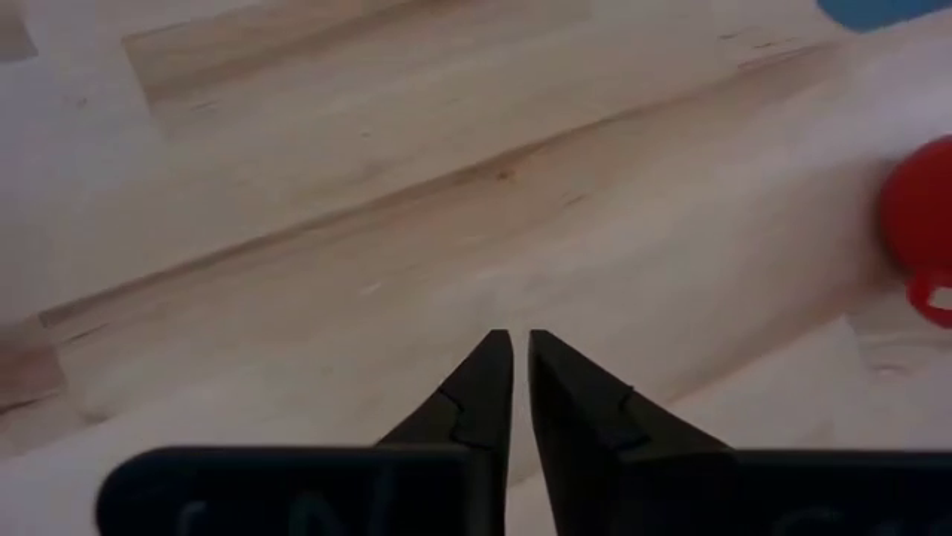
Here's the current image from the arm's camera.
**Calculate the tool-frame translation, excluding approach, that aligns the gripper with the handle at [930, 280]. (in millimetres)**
It's 213 millimetres to the right and 29 millimetres down.

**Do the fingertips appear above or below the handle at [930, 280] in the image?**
The fingertips appear below the handle at [930, 280] in the image.

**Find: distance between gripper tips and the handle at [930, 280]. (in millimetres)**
My estimate: 249 millimetres.

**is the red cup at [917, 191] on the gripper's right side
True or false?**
true

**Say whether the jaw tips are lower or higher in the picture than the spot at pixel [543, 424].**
In the picture, the jaw tips appear higher than the spot at pixel [543, 424].

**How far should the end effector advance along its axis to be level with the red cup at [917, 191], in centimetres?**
Approximately 14.5 centimetres.

